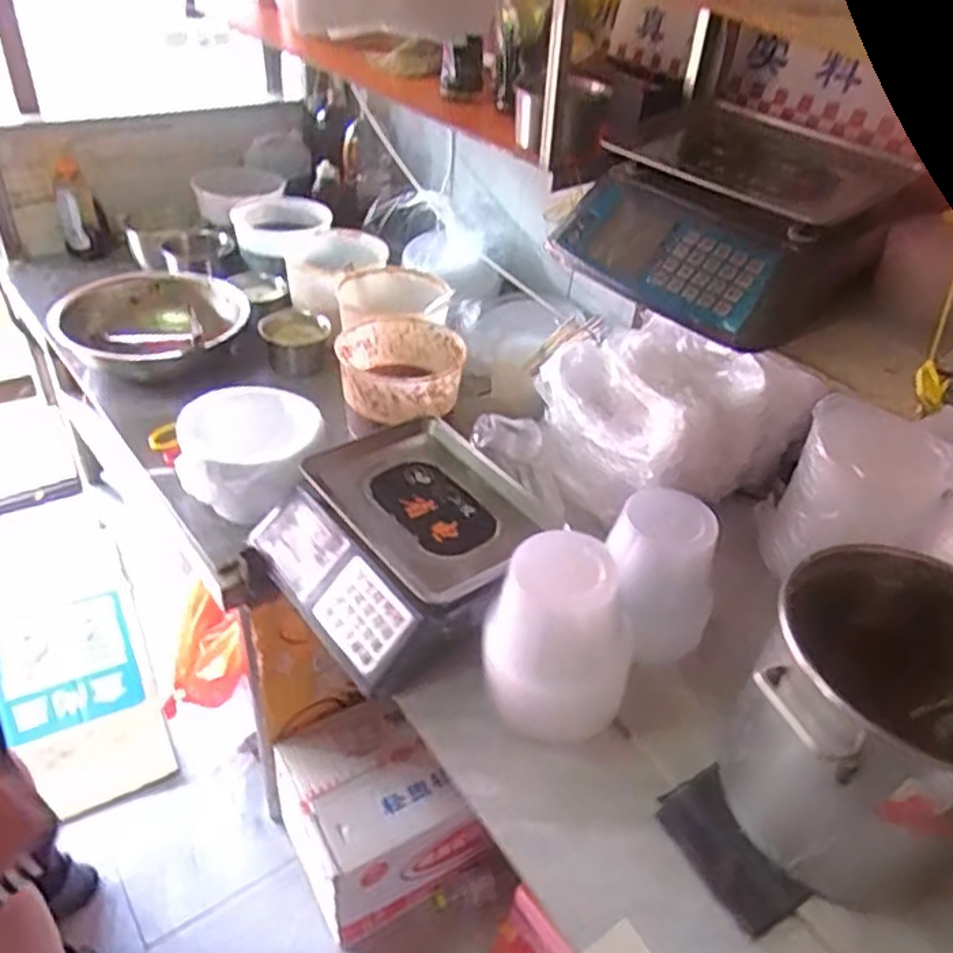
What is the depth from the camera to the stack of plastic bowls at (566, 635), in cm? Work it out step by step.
Edges: (556, 529), (556, 743)
Actual size across the view ≈ 23.3 cm
Size in pixels = 743 - 529 = 214 px
Focal length ≈ 760 px
Depth = focal length × actual size / size in pixels = 760 × 23.3 / 214 = 82.7 cm
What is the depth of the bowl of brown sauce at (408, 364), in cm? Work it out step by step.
Edges: (334, 354), (466, 354)
Actual size across the view ≈ 21.7 cm
Size in pixels = 466 - 334 = 132 px
Depth = focal length × actual size / size in pixels = 760 × 21.7 / 132 = 124.9 cm
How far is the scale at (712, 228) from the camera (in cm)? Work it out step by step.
Edges: (603, 138), (868, 263)
Actual size across the view ≈ 36.5 cm
Size in pixels = √((868 - 603)² + (263 - 138)²) = 293 px
Depth = focal length × actual size / size in pixels = 760 × 36.5 / 293 = 94.7 cm
